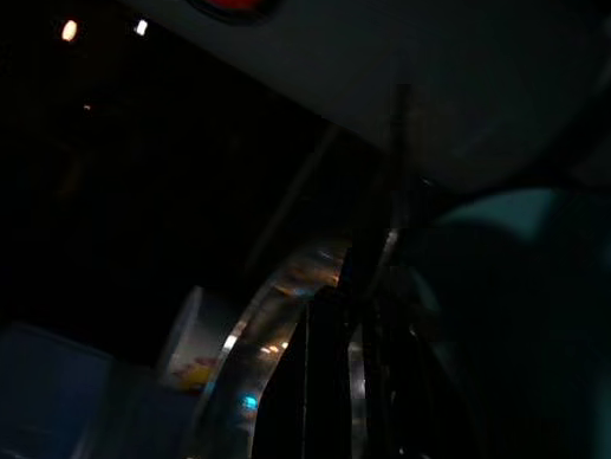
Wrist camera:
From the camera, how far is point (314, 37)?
The depth is 7.1 inches.
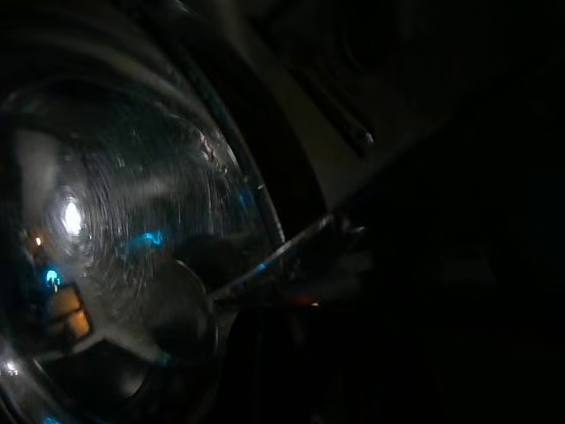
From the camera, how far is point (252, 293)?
The depth is 3.7 inches.
